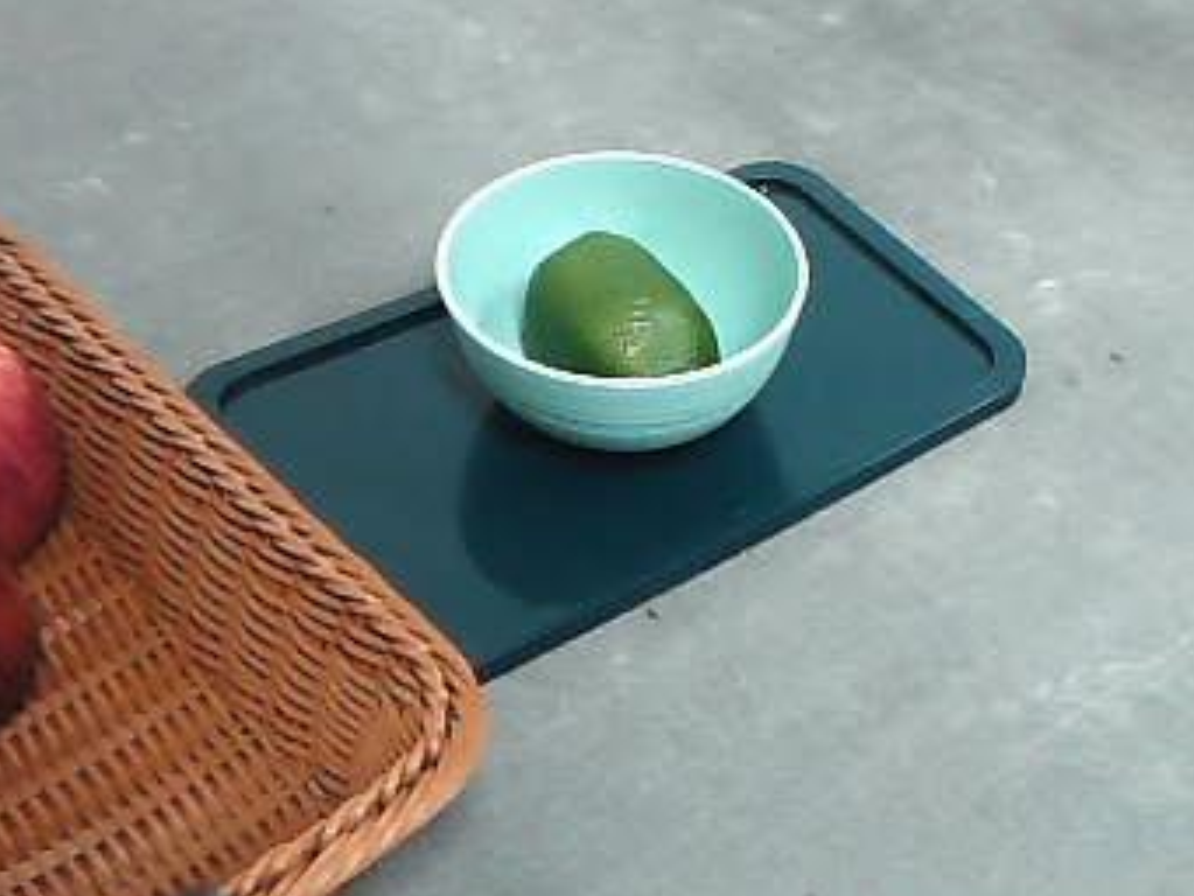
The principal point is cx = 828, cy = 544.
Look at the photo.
**Question:** x, y, z in cm of the dark-green avocado relative to the camera (x forward, y left, z up)?
**Answer:** (52.9, 7.1, 7.8)

